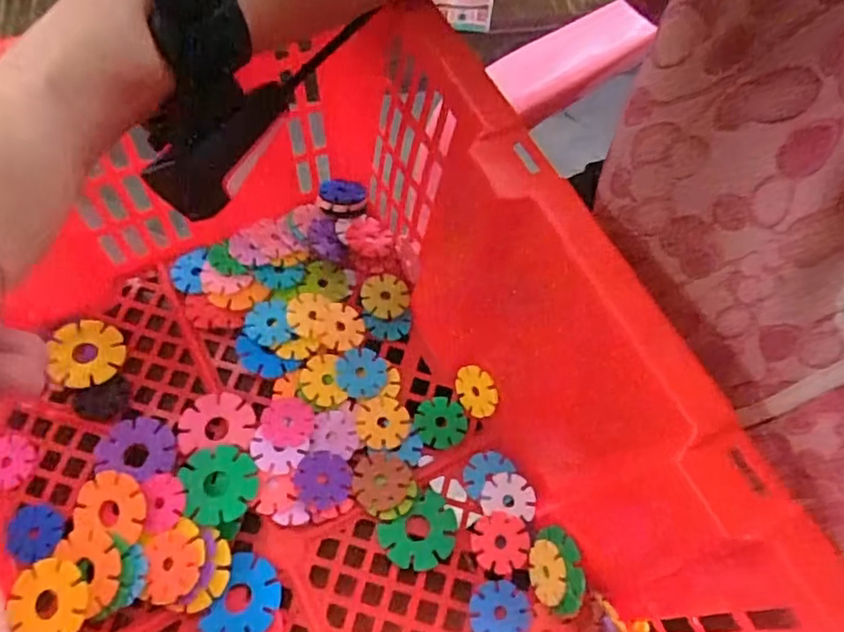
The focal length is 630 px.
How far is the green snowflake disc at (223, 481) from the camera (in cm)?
34.6
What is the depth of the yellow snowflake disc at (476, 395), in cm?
37.7
